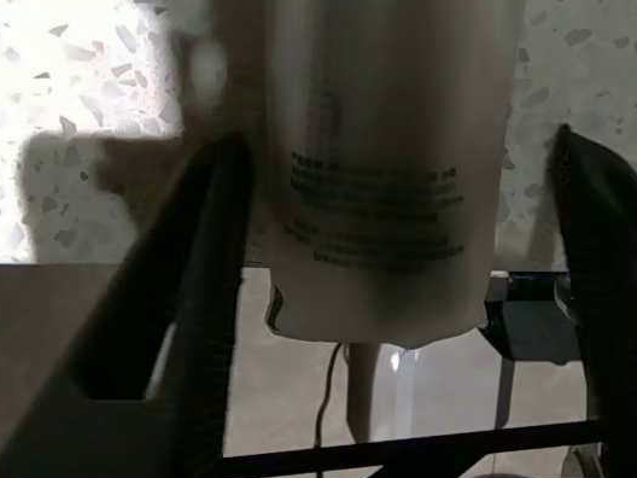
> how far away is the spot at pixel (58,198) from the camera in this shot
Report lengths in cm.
13.3
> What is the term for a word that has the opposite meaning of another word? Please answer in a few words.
An antonym
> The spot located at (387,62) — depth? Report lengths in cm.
11.3
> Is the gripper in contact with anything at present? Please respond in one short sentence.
The gripper does not appear to be touching anything, as its dark fingers are open.
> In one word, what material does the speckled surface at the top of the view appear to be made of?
Stone
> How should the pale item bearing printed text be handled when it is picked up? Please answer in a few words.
Gently, gripping both sides evenly
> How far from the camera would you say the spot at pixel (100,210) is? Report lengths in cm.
13.3
